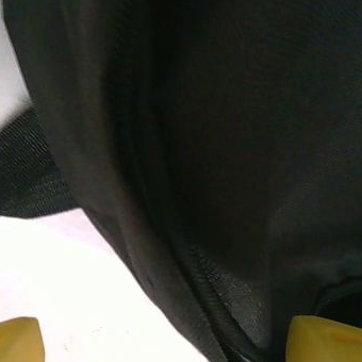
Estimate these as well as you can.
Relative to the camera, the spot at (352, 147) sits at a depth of 19 cm.
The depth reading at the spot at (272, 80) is 17 cm.
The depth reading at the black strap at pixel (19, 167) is 18 cm.
